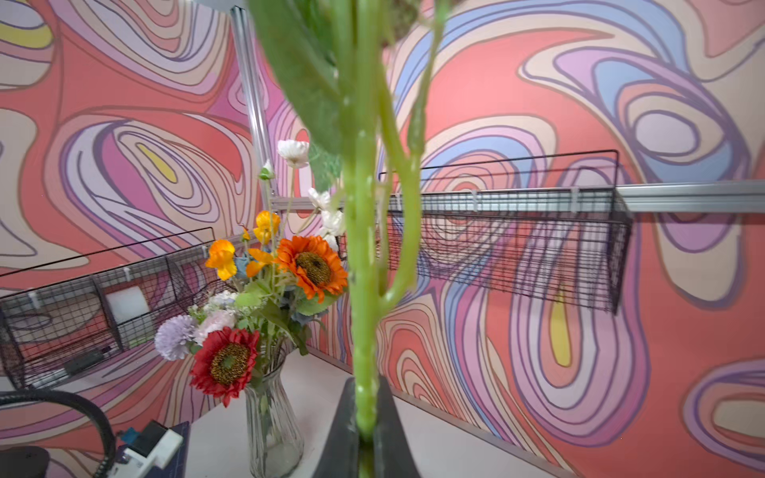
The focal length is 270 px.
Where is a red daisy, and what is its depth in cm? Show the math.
Position in the image: (221, 371)
Edges: (202, 344), (251, 375)
Span in the image = √((251 - 202)² + (375 - 344)²) = 58 px
Physical span ≈ 8.8 cm
Depth = focal length · physical span / span in the image = 270 · 8.8 / 58 = 41.0 cm
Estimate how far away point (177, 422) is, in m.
0.685
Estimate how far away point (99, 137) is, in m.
0.546
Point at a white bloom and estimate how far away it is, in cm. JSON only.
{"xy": [293, 150], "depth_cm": 41.5}
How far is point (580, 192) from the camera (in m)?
0.362
